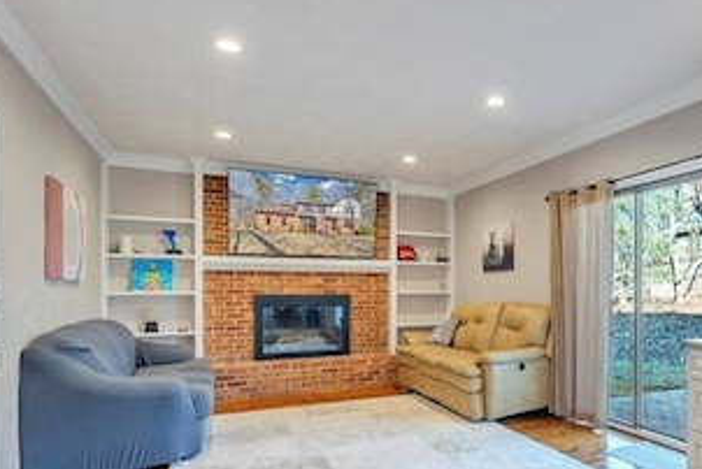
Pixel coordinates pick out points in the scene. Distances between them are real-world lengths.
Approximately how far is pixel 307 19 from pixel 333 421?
328cm

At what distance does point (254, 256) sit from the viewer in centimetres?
664

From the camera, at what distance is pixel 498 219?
6.04m

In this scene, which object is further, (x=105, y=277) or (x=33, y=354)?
(x=105, y=277)

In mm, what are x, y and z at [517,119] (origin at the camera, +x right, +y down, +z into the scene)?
(1375, -922, 4474)

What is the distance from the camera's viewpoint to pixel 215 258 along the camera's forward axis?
6.59m

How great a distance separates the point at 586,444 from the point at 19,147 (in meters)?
4.02

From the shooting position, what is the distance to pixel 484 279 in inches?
249

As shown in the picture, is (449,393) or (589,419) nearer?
(589,419)

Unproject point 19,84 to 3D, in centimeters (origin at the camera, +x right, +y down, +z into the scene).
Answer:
(-175, -80, 395)

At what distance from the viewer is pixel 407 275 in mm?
7226

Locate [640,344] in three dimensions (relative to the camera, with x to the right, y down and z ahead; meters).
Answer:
(2.32, 0.88, 4.02)

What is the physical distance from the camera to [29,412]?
12.5 ft

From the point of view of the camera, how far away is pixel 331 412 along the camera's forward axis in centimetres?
539

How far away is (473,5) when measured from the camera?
9.21 ft

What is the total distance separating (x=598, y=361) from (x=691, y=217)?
1.36 m

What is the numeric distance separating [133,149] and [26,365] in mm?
3129

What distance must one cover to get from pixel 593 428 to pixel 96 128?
4937 mm

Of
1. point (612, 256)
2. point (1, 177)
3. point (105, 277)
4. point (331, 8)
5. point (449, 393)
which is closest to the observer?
point (331, 8)

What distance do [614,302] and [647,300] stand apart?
0.30m

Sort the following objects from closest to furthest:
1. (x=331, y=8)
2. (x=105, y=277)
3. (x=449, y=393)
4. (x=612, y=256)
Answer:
(x=331, y=8) → (x=612, y=256) → (x=449, y=393) → (x=105, y=277)

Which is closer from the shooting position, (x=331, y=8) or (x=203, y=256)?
(x=331, y=8)

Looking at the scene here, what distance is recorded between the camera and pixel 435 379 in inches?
213
